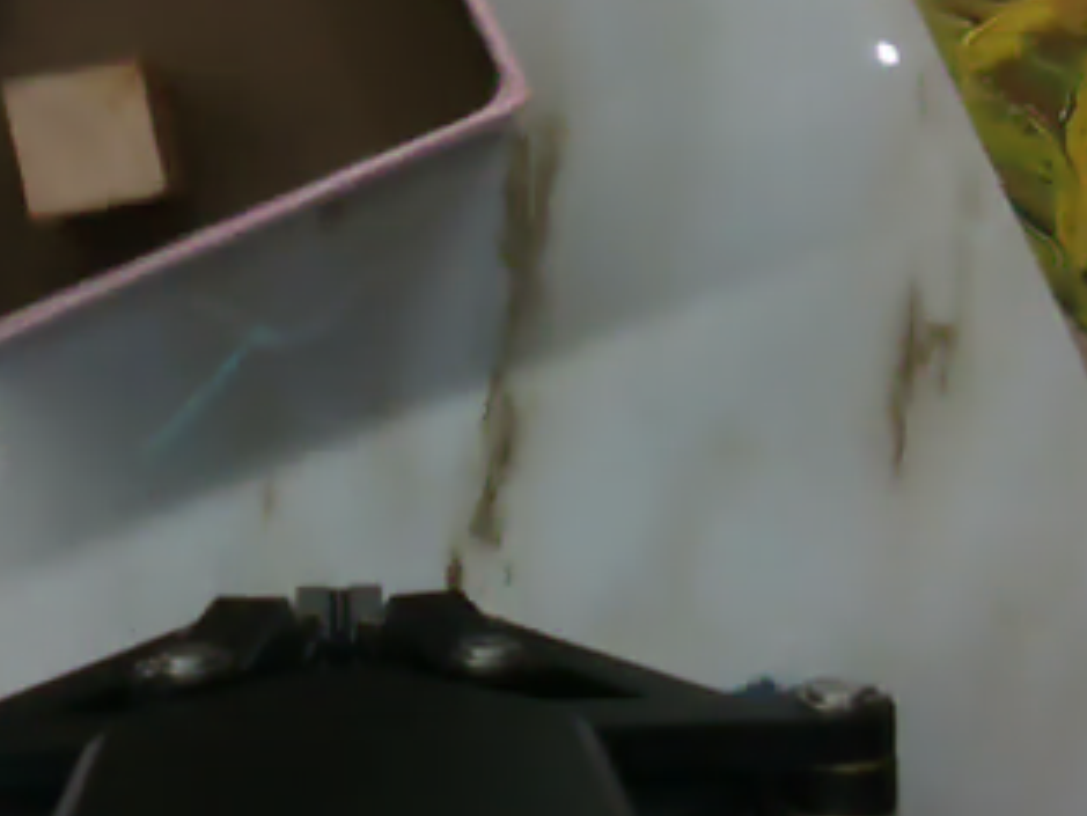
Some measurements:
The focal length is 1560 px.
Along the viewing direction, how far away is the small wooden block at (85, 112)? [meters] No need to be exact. 0.34 m
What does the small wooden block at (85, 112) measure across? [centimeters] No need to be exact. 3 cm
